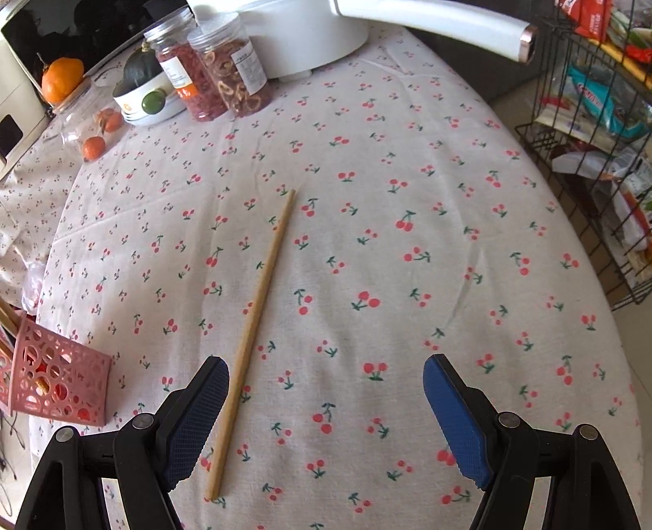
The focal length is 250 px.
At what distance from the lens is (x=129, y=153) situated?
13.62 inches

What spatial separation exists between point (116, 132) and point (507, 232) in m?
0.588

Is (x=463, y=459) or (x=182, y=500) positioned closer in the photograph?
(x=463, y=459)

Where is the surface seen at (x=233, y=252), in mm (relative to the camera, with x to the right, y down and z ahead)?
(-75, -18, 233)

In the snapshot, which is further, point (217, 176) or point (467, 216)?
point (217, 176)

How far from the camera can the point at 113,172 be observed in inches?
13.21

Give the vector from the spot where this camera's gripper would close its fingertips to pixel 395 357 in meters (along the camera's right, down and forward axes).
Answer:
(0.040, 0.013, 0.044)

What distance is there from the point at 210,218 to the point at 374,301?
16.4 cm

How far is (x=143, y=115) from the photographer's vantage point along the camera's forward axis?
0.324 metres

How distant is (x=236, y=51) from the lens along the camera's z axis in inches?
9.41

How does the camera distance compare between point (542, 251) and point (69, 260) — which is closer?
point (542, 251)

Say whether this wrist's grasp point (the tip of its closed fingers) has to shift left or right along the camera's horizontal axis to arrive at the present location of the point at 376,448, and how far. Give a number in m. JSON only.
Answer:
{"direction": "right", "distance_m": 0.027}

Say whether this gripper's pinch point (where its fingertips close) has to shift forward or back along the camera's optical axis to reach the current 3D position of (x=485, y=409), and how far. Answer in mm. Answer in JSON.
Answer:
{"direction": "back", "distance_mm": 53}

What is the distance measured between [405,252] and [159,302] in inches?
7.98

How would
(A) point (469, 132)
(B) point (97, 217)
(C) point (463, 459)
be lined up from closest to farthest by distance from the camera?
(C) point (463, 459), (A) point (469, 132), (B) point (97, 217)

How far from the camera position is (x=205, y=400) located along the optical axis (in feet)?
0.305

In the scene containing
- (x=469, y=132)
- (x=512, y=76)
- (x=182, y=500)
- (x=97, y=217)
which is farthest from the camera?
(x=512, y=76)

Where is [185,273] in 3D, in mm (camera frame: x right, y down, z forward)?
(-120, -1, 234)

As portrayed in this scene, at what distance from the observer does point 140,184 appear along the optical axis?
304mm

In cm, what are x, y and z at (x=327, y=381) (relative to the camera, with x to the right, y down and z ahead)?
(0.0, 6.5, 17.5)

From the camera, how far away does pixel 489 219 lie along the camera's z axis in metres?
0.197

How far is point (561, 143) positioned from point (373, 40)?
1.007 ft

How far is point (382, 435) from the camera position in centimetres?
15.4

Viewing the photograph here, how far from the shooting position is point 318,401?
6.74 inches

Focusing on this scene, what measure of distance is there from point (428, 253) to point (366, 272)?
0.045m

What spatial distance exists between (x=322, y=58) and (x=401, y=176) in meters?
0.208

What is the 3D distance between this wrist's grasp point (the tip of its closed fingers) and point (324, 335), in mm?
60
